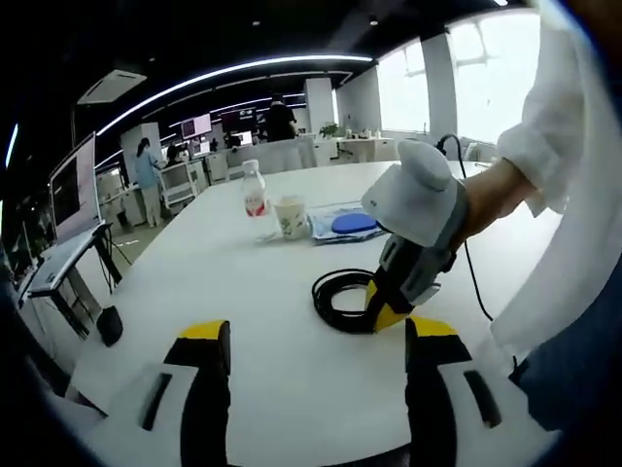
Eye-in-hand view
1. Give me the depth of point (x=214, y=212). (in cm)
66.4 centimeters
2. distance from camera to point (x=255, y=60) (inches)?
113.3 inches
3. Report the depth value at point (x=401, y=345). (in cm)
19.7 centimeters
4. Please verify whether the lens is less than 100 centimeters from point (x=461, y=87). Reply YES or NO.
NO
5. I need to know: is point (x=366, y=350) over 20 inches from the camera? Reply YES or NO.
NO
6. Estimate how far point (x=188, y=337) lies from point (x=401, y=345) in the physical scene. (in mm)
217 millimeters
